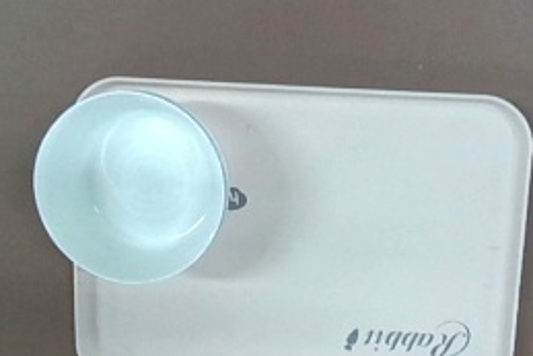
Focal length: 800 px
| the light blue cup at pixel 128,167_width (centimeters) | 11.9 |
| range to the light blue cup at pixel 128,167 (centimeters) | 53.0 |
